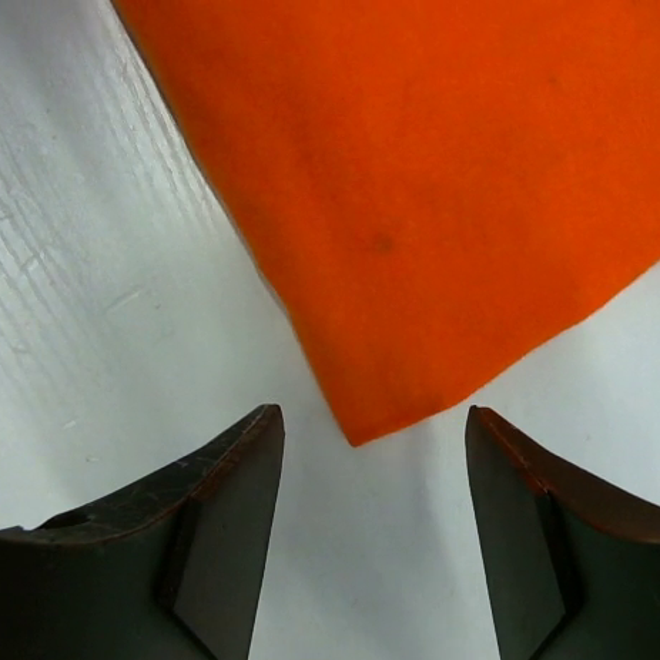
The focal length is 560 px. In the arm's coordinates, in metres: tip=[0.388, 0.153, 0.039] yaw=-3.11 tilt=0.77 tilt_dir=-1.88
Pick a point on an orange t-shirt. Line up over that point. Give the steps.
Orange t-shirt: at (445, 177)
Where the gripper would land: (342, 392)
Offset right in the image ≈ 0.032 m
Offset up in the image ≈ 0.067 m
Image right, in the arm's axes = (cos(yaw), sin(yaw)) = (cos(-3.11), sin(-3.11)) = (-1.000, -0.032)
Image up, in the arm's axes = (-sin(yaw), cos(yaw)) = (0.032, -1.000)
Move = offset right × image right + offset up × image up = 0.032 × (-1.000, -0.032) + 0.067 × (0.032, -1.000) = (-0.030, -0.068) m
Goal = tip + move = (0.388, 0.153) + (-0.030, -0.068) = (0.358, 0.085) m
Length of the move = √((-0.030)² + (-0.068)²) = 0.074 m
Lined up to begin with (within 0.02 m)? 0.074 ≥ 0.02, so no
